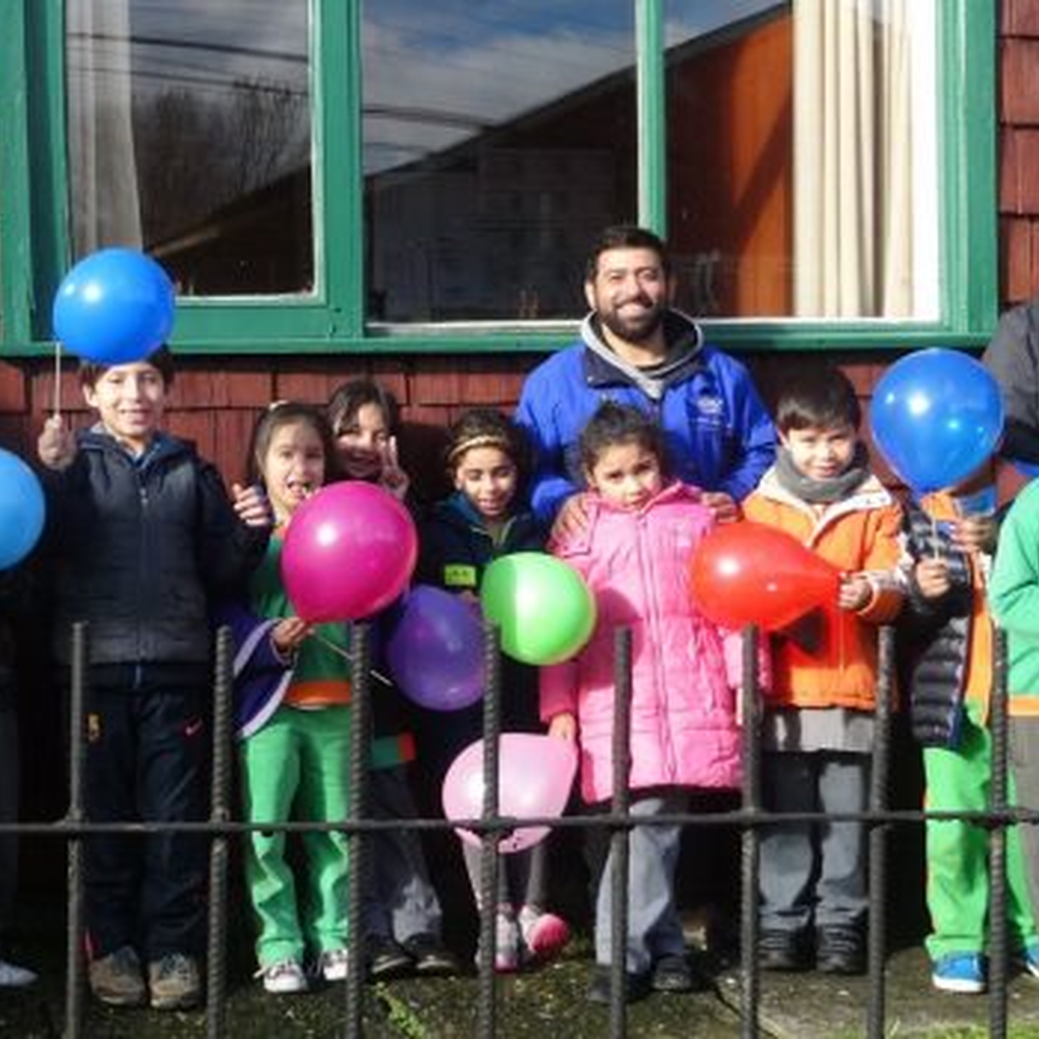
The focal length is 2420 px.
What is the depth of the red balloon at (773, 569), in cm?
495.7
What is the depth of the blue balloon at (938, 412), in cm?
511.7
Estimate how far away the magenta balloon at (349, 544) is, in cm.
484.0
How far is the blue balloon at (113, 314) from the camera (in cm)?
498.0
